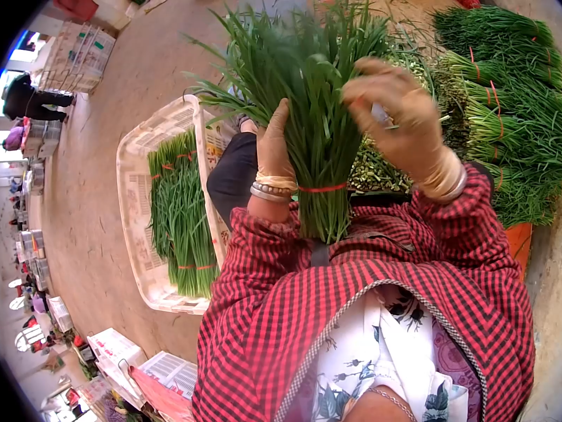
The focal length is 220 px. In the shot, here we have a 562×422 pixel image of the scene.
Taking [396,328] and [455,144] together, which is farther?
[455,144]

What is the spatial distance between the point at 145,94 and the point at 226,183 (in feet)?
4.219

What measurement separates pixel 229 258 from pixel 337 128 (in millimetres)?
265

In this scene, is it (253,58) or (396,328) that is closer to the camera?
(396,328)

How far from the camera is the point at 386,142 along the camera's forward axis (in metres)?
0.184

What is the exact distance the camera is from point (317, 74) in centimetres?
25.5

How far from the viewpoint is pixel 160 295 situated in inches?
29.51

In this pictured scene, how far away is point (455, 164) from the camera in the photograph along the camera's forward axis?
17.8 centimetres

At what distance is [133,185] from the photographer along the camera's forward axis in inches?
30.29

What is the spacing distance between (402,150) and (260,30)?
0.272m

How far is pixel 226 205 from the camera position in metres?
0.501

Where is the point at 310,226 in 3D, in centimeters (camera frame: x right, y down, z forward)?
(5.2, 2.9, 38.8)

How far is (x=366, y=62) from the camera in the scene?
17.5cm

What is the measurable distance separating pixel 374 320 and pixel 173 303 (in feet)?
2.443

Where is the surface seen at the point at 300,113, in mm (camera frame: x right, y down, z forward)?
(25, -137, 283)

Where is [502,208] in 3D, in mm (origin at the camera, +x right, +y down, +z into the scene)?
(860, -13, 501)

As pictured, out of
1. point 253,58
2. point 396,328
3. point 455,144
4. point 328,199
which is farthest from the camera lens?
point 455,144

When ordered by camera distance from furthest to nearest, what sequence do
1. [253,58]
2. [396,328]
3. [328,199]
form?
[328,199] > [253,58] > [396,328]

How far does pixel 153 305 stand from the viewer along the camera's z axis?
67.2 cm

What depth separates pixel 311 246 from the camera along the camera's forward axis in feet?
1.265

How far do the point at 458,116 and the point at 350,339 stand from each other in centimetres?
70.0

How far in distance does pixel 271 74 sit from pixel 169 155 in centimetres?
70.7
